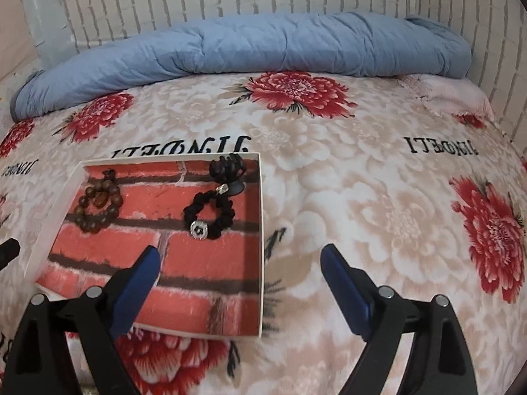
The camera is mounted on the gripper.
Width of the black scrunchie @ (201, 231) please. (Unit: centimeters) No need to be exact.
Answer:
About 6 centimeters.
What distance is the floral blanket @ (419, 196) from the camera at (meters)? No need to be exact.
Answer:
About 0.27 meters.
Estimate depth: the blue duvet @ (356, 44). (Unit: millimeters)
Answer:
About 506 millimeters.
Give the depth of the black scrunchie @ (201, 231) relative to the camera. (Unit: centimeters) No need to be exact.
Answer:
About 26 centimeters.
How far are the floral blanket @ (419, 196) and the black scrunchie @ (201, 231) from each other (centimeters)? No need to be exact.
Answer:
About 33 centimeters.
